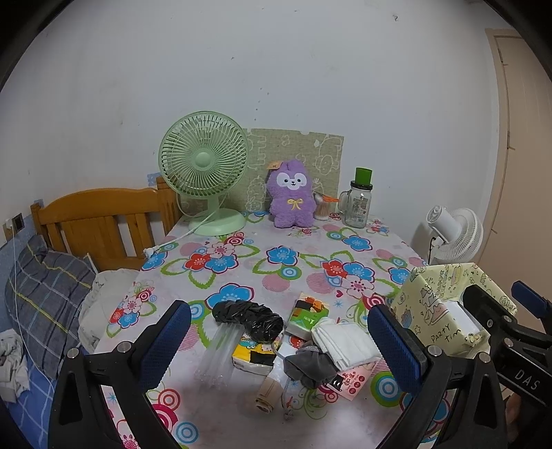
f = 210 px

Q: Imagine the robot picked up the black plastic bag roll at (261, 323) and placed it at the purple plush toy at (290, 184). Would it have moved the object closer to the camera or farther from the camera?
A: farther
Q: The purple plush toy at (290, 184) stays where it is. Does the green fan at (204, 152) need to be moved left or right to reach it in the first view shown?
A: right
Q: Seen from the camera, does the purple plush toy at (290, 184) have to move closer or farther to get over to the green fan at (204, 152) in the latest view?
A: closer
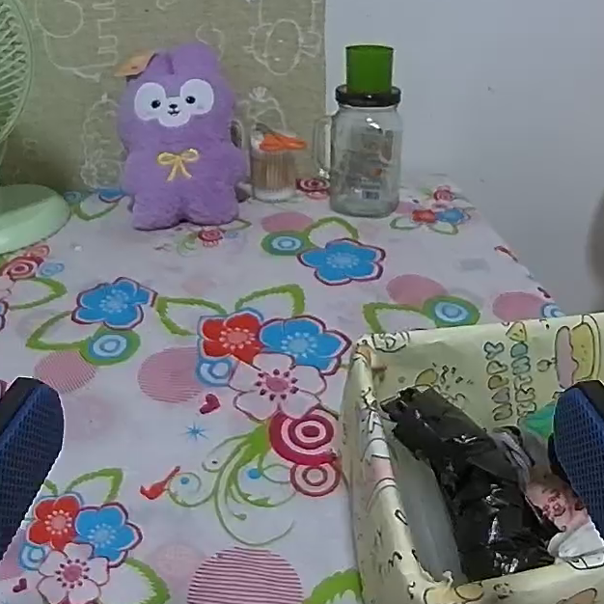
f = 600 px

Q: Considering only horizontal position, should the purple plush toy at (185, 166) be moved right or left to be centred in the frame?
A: right
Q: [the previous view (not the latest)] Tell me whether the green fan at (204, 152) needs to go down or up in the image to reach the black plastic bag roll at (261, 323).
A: down
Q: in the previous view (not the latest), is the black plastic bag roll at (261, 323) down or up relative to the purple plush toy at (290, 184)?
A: down
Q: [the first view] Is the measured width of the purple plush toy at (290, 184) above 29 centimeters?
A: no
